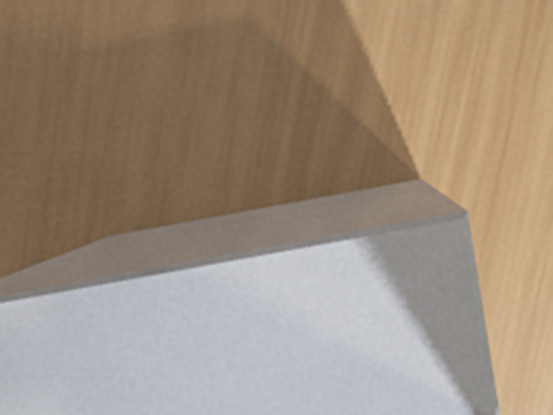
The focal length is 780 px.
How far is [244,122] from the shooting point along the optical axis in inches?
6.95

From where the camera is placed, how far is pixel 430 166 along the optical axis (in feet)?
0.566

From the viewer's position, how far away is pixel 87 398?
0.102 meters

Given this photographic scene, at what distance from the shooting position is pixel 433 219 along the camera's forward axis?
0.095 metres

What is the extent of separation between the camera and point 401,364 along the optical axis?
9.7 centimetres
